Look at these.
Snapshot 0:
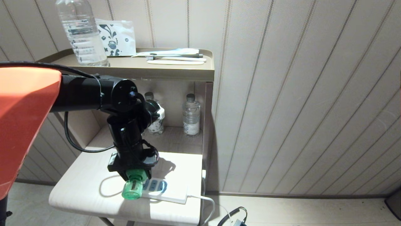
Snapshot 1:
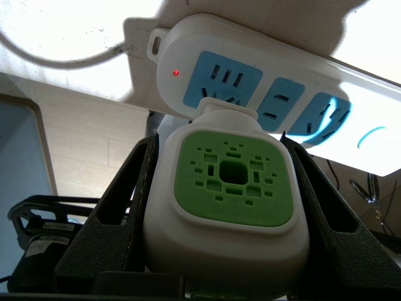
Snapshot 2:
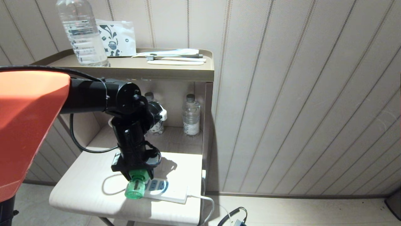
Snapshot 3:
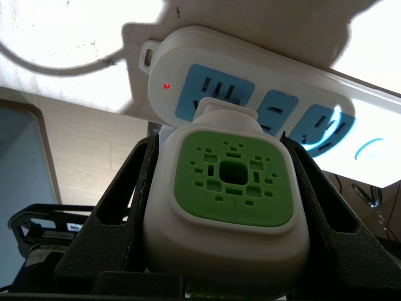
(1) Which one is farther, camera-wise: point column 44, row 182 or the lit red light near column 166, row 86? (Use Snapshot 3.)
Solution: point column 44, row 182
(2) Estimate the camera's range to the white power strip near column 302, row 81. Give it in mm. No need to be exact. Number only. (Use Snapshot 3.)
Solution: 134
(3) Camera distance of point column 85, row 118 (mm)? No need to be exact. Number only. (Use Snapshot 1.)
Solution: 1271
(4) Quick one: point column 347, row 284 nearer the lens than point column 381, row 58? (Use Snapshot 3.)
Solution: Yes.
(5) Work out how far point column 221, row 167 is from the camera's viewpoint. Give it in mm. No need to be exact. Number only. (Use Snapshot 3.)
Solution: 85
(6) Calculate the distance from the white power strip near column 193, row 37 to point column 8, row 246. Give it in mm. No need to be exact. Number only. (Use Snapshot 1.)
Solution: 1530
